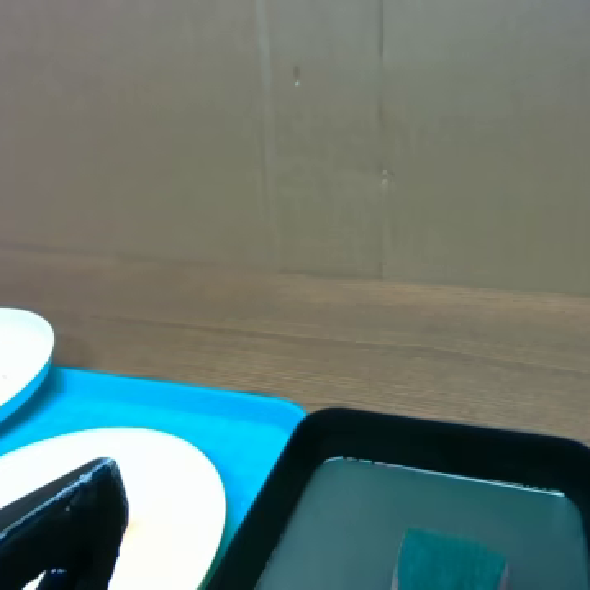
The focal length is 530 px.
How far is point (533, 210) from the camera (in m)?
0.581
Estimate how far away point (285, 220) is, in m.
0.662
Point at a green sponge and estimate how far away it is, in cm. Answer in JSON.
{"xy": [444, 562], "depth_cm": 26.0}
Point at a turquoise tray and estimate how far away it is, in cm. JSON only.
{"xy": [238, 425], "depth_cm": 40.2}
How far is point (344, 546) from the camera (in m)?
0.299
